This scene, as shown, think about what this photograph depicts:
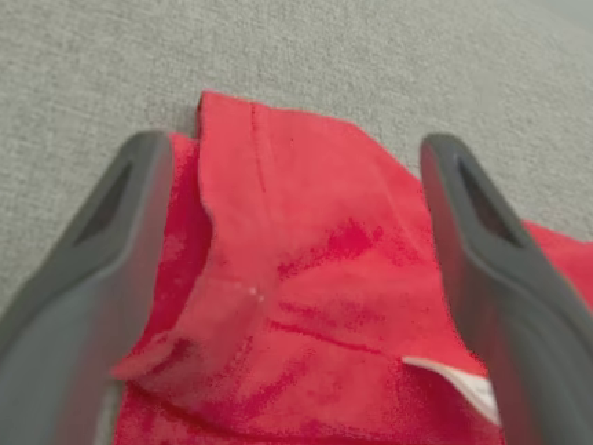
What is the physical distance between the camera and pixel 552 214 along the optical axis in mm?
236

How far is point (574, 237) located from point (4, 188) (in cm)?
18.3

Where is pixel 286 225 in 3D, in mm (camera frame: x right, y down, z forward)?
(-2, 0, 147)

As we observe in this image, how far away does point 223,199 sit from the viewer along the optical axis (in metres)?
0.14

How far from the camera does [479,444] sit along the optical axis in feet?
0.51

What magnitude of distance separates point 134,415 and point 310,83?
0.12 m

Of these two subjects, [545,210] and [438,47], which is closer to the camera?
[545,210]

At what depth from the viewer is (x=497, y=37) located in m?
0.31

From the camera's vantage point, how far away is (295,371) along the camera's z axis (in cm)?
13.7

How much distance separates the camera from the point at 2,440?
0.215 feet

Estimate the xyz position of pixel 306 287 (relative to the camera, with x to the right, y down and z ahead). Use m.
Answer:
(0.002, 0.013, 0.144)

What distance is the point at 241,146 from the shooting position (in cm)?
15.6

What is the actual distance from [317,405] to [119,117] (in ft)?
0.28

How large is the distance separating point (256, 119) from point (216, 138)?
13 mm

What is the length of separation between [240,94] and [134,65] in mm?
31

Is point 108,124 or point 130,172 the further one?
point 108,124

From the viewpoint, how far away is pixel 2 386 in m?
0.07

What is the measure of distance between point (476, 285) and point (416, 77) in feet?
0.57

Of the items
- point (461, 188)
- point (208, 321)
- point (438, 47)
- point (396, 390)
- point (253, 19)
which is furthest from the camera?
point (438, 47)

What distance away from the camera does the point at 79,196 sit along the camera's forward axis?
15.2cm

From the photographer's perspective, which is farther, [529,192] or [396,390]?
[529,192]

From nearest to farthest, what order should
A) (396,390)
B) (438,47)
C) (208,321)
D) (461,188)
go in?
(461,188) → (208,321) → (396,390) → (438,47)

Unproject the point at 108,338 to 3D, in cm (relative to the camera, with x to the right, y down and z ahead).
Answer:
(-2.2, 1.3, 8.1)
